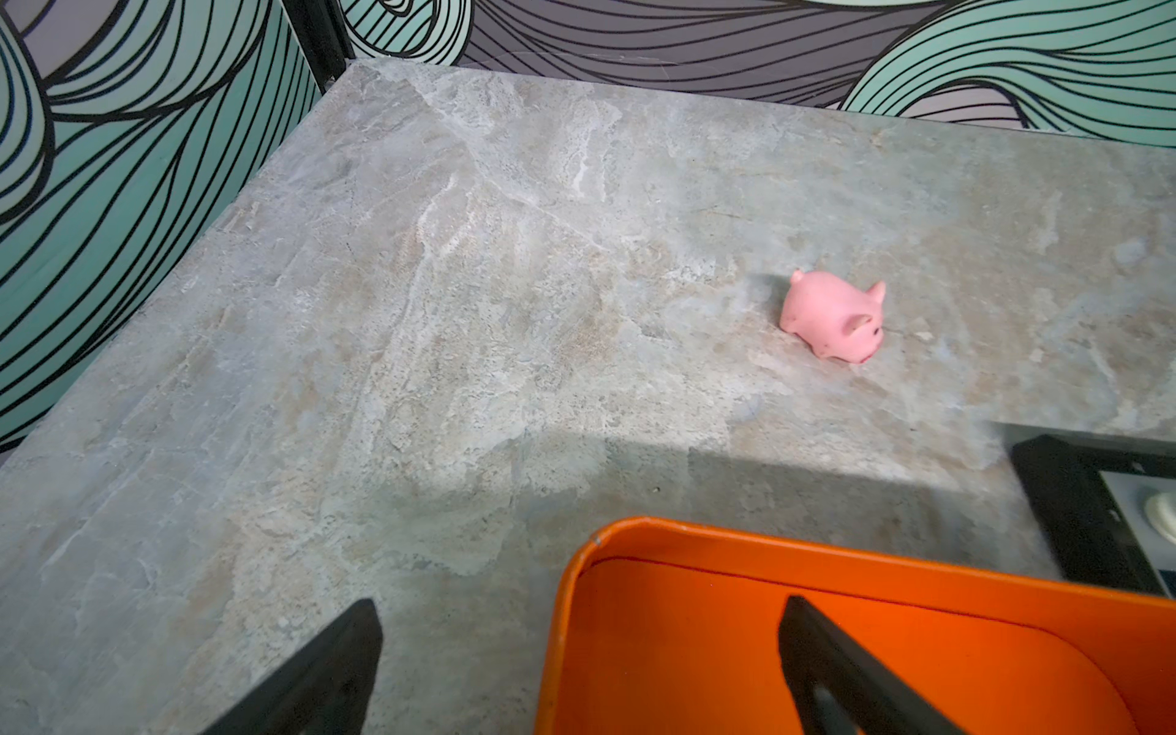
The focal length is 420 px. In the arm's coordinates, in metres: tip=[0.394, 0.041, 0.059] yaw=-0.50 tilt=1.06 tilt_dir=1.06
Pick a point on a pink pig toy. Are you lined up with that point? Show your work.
Pink pig toy: at (830, 315)
Spot straight below the gripper: (574, 636)
Gap right in the picture ≈ 0.115 m
Gap up in the picture ≈ 0.113 m
Picture right, in the arm's axes = (cos(yaw), sin(yaw)) = (cos(-0.50), sin(-0.50)) = (0.878, -0.479)
Picture up, in the arm's axes = (-sin(yaw), cos(yaw)) = (0.479, 0.878)
Move = gap right · picture right + gap up · picture up = 0.115 · (0.878, -0.479) + 0.113 · (0.479, 0.878) = (0.155, 0.044) m
Target = tip + move = (0.394, 0.041) + (0.155, 0.044) = (0.549, 0.085) m
Distance to move = √(0.155² + 0.044²) = 0.161 m
Lined up (within 0.02 m)? 0.161 ≥ 0.02, so no
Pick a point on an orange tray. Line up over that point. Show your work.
Orange tray: at (1035, 656)
Spot straight below the gripper: (574, 636)
Gap right in the picture ≈ 0.154 m
Gap up in the picture ≈ -0.008 m
Picture right, in the arm's axes = (cos(yaw), sin(yaw)) = (cos(-0.50), sin(-0.50)) = (0.878, -0.479)
Picture up, in the arm's axes = (-sin(yaw), cos(yaw)) = (0.479, 0.878)
Move = gap right · picture right + gap up · picture up = 0.154 · (0.878, -0.479) + (-0.008) · (0.479, 0.878) = (0.131, -0.081) m
Target = tip + move = (0.394, 0.041) + (0.131, -0.081) = (0.525, -0.040) m
Distance to move = √(0.131² + (-0.081)²) = 0.154 m
Lined up before the move (within 0.02 m)? 0.154 ≥ 0.02, so no
